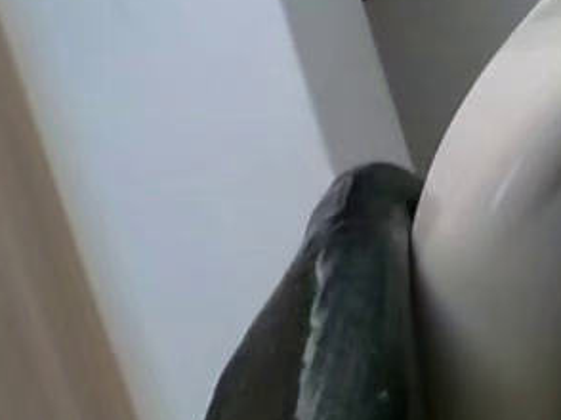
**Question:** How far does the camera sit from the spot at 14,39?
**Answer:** 97.1 cm

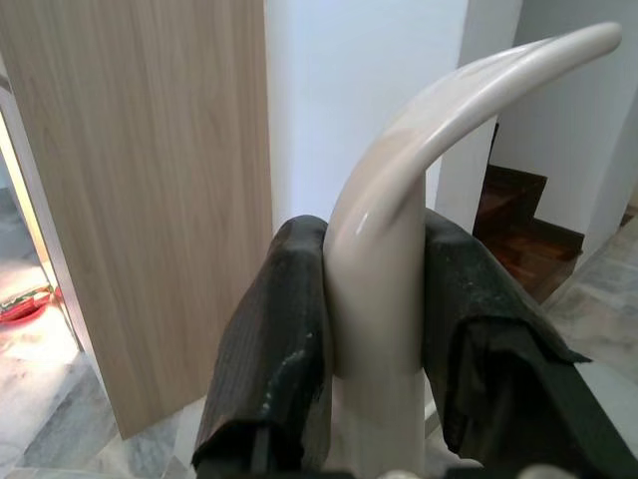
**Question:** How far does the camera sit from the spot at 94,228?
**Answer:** 75.3 cm

